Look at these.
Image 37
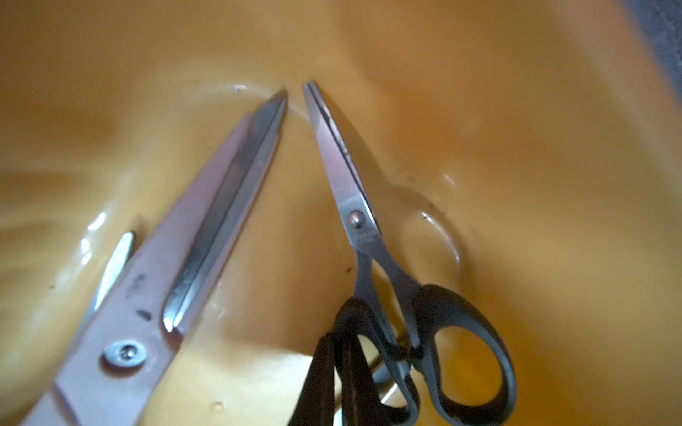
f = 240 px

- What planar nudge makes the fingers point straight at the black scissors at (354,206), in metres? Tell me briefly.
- Translate 0.006 m right and 0.051 m up.
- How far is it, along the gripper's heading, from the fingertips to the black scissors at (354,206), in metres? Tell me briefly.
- Close to 0.014 m.
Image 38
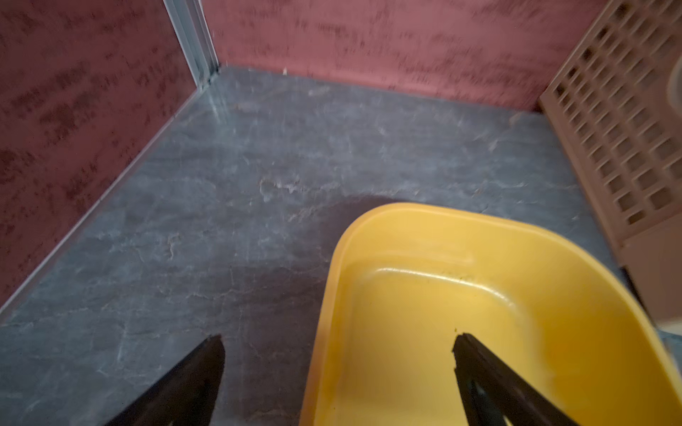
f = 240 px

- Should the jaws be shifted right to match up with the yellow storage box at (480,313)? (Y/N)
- Y
